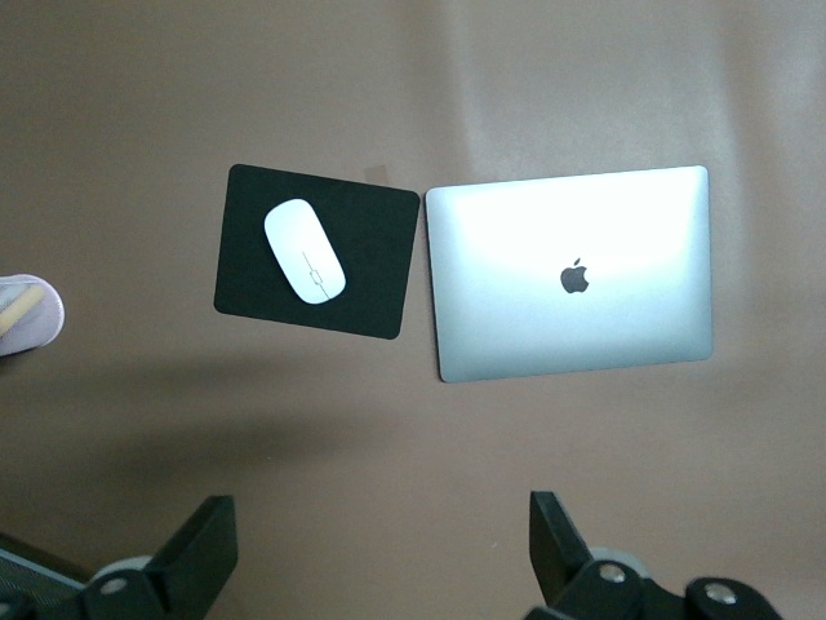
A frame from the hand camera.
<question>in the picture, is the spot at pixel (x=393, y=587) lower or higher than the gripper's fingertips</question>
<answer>lower</answer>
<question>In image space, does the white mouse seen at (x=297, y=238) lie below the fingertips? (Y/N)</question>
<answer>N</answer>
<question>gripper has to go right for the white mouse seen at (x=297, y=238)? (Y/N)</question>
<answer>N</answer>
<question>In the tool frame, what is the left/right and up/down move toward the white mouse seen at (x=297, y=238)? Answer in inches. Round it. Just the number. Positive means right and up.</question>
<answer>[-4, 4]</answer>
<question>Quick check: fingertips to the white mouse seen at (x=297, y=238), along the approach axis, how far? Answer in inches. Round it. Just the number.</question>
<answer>14</answer>
